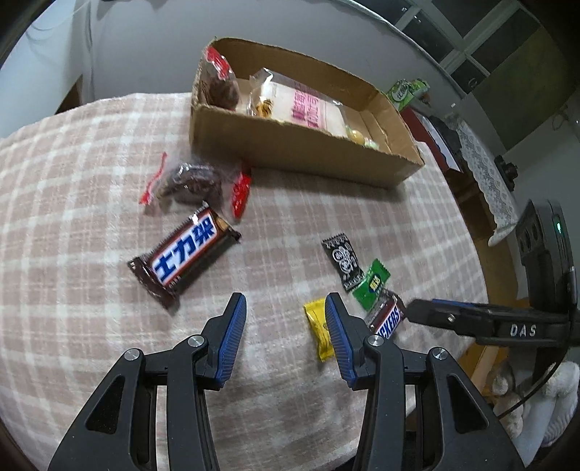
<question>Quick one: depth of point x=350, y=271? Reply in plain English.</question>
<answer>Roughly 0.186 m.</answer>
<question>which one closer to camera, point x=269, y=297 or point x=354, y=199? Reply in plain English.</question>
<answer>That would be point x=269, y=297.</answer>
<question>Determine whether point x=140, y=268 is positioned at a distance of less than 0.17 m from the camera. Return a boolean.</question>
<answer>True</answer>
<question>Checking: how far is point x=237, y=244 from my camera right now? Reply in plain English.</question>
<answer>I'd say 0.167 m.</answer>
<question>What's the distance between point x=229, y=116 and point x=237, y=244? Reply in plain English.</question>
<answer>Straight line: 0.094 m.</answer>
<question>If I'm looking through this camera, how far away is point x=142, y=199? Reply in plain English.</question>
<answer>Roughly 0.139 m.</answer>
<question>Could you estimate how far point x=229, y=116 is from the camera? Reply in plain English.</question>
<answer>Its depth is about 0.131 m.</answer>
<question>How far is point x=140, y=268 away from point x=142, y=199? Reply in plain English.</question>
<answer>0.055 m or so.</answer>
